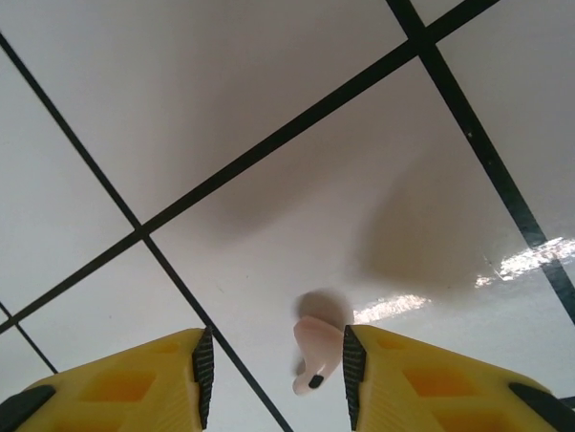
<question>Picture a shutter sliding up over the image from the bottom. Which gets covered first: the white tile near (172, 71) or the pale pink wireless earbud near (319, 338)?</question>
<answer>the pale pink wireless earbud</answer>
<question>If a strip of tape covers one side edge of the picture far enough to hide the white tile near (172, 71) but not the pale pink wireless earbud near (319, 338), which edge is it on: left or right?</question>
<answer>left</answer>
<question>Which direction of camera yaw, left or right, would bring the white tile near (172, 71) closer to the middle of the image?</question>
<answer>left</answer>
